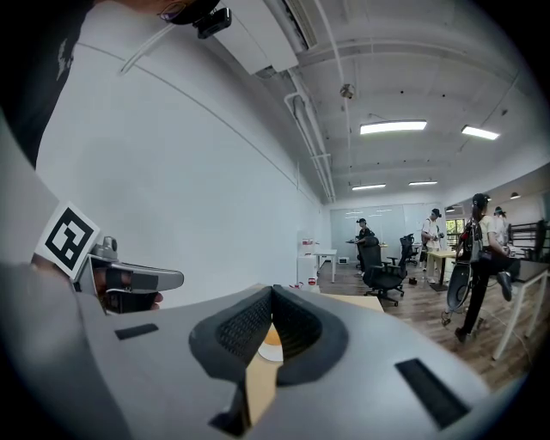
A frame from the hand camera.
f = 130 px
[request] Quick one: depth of the surface at (272,245) in m? Tell me briefly.
[reply] Looks like 1.43 m.
[request] Kindly provide the distance between the surface at (373,190) and the surface at (313,254). (in m) Answer in a sentence.
[reply] That's roughly 3.83 m.
[request] Tell me how far into the scene the surface at (313,254) sits, measured from the camera. (in m) Tell me briefly.
[reply] Roughly 2.06 m.
[request] Estimate how far from the lens the surface at (190,191) is. (in m) Tell me briefly.
[reply] Roughly 0.64 m from the viewpoint.
[request] Tell me the distance between the camera and the surface at (243,252). (in m) Tell me briefly.
[reply] Estimated at 1.01 m.
[request] Find the distance between the surface at (254,152) and the camera. (in m) Tell me briefly.
[reply] Approximately 1.20 m.
[request] Find the depth of the surface at (381,221). (in m) Answer in a sentence.
[reply] The depth is 3.77 m.
